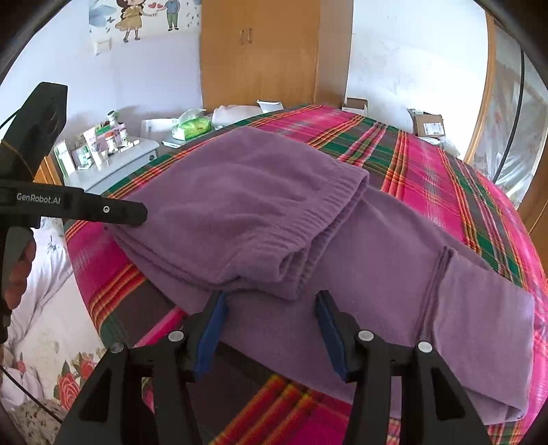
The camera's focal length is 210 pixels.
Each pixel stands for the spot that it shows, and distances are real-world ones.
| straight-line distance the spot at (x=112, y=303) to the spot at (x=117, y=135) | 92.7 centimetres |
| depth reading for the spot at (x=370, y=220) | 17.0 centimetres |
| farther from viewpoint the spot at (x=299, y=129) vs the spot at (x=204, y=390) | the spot at (x=299, y=129) |
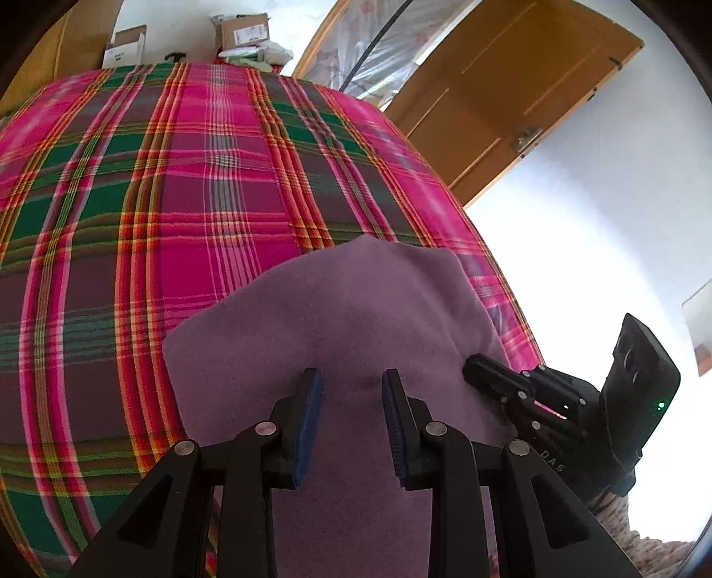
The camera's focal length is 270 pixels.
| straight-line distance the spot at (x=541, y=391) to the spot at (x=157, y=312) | 28.7 centimetres |
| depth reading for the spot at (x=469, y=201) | 125.2 centimetres |
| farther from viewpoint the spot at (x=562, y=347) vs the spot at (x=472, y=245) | the spot at (x=562, y=347) |
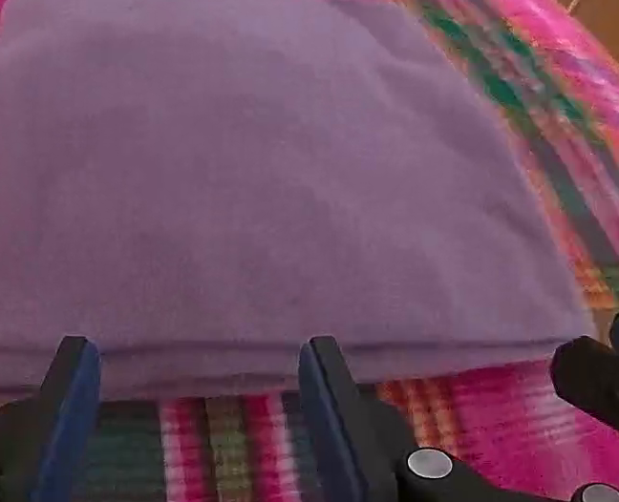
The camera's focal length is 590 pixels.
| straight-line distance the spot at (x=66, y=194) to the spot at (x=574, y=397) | 16.1 centimetres |
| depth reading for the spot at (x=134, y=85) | 19.5 centimetres |
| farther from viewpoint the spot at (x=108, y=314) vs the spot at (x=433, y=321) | the spot at (x=433, y=321) |
